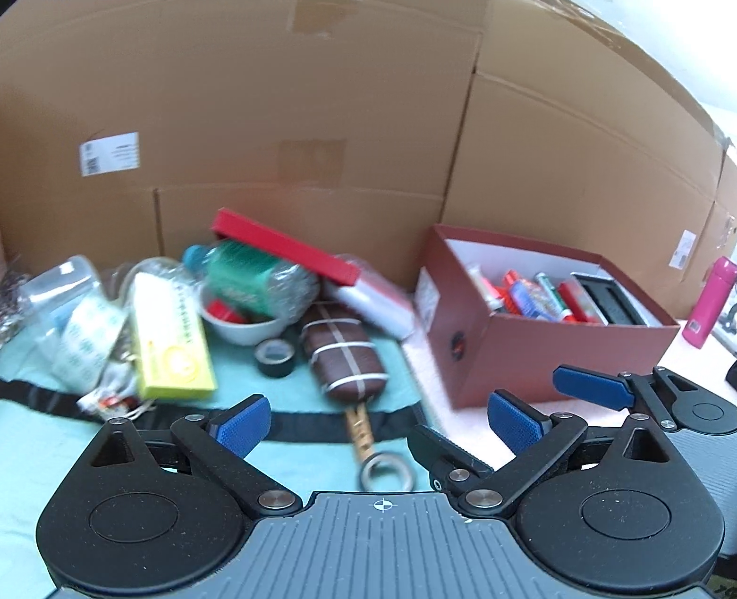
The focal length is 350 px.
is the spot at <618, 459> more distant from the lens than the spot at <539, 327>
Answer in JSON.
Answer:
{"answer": false}
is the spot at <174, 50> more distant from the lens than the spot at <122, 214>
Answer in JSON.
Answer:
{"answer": false}
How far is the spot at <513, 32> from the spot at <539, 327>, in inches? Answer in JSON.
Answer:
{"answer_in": 13.5}
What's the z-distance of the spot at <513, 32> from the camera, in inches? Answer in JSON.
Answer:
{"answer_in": 11.9}
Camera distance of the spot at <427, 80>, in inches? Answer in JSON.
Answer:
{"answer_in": 12.9}
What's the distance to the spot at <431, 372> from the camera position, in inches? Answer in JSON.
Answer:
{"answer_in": 13.9}
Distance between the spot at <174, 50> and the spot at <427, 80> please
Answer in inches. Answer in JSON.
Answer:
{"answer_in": 10.7}
